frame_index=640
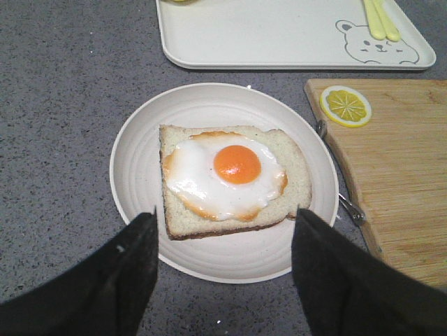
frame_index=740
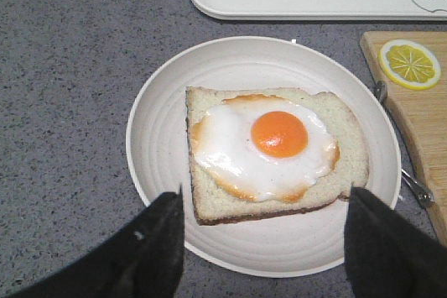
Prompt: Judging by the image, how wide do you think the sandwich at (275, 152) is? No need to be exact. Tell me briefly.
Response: The physical width of the sandwich at (275, 152) comes out to 14 cm.

